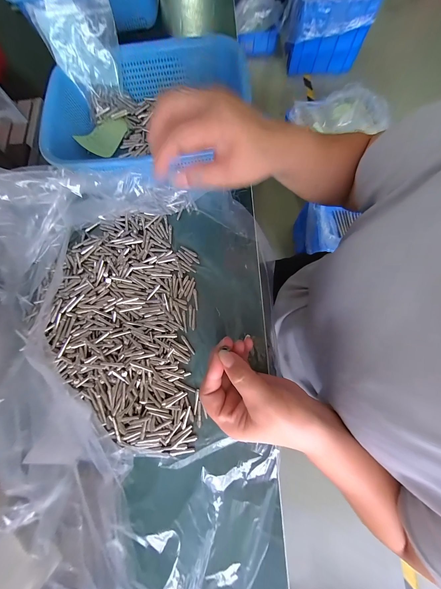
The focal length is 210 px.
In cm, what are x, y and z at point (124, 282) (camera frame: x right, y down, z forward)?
(-13.6, -1.7, 29.6)

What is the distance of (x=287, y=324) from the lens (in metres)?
0.399

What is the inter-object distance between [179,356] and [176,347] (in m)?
0.012

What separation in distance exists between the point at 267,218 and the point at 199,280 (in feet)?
3.019

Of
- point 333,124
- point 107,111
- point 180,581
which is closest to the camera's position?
point 180,581

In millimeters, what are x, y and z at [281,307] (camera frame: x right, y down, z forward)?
(117, 26, 418)

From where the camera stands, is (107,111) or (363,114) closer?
(107,111)

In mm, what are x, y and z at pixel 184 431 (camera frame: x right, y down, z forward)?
(-45, 166, 262)

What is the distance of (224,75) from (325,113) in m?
0.987

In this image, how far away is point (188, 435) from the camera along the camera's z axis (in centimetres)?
26.1

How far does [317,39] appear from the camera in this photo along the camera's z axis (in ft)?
3.902

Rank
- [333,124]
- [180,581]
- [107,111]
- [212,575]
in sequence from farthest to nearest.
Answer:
1. [333,124]
2. [107,111]
3. [212,575]
4. [180,581]

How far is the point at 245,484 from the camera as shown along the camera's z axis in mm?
242

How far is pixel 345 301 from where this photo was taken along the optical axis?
0.849ft

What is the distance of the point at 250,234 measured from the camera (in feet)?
1.014

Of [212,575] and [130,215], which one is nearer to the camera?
[212,575]

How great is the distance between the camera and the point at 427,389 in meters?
0.161

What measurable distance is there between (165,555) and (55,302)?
11.31 inches

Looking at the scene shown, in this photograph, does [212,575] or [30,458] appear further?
[30,458]

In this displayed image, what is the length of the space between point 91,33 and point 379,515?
69.3 cm

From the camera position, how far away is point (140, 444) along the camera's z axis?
10.17 inches

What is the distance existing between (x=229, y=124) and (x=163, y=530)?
1.135 ft

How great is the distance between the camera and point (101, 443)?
0.256 meters
